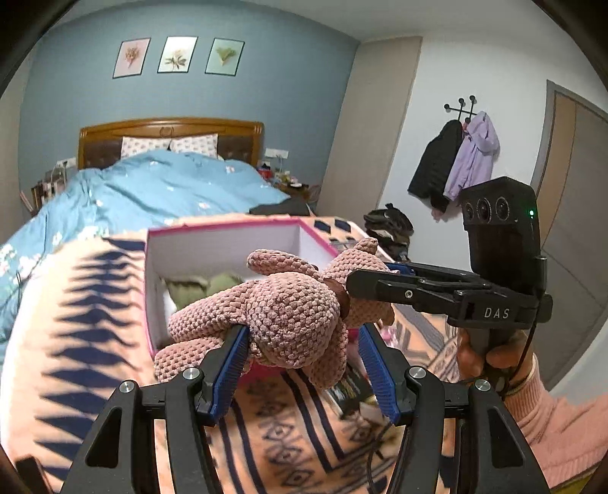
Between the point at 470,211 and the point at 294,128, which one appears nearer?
the point at 470,211

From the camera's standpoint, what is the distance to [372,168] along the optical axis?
194.2 centimetres

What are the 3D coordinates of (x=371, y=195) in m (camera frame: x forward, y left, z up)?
(2.001, -0.599, 0.660)

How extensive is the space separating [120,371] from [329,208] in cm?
250.1

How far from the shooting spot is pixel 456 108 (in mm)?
1131

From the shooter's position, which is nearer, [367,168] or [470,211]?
[470,211]

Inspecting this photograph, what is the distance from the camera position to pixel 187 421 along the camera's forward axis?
0.052m

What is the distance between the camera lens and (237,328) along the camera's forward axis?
105mm

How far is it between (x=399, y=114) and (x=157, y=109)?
2.073m

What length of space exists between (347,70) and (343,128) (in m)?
0.739

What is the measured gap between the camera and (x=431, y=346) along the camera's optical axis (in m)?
0.392

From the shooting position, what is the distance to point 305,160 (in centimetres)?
233.3

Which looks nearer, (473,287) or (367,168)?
(473,287)

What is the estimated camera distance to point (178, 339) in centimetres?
11.2

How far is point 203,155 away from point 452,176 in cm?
174.2

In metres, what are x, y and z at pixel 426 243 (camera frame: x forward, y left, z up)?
(1.604, -0.910, 0.191)

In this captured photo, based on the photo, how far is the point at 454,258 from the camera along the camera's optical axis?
1409mm

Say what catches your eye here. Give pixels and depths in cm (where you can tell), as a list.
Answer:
- orange patterned blanket (95, 323)
- pink knitted teddy bear (293, 304): 11.0 cm
- blue duvet (171, 189): 103.8 cm
- pink sleeve (547, 418)
